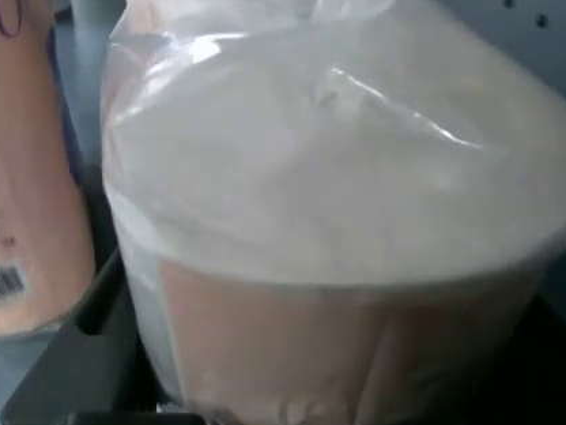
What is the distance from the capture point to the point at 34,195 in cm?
18.6

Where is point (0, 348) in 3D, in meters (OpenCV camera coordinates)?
(-0.129, 0.062, 0.199)

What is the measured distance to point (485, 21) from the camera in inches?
10.38

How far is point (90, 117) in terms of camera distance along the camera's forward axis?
358 millimetres

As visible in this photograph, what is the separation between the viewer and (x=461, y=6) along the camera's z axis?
27.7 cm

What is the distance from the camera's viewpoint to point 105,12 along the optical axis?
0.504 meters

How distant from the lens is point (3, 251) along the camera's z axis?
189 millimetres

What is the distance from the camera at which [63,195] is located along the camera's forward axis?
0.659 feet

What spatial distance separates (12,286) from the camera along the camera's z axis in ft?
0.656

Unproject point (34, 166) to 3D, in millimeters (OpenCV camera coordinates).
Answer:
(-102, -19, 181)

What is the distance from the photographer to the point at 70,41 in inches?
17.69

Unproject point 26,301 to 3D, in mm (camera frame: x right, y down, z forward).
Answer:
(-121, 42, 206)
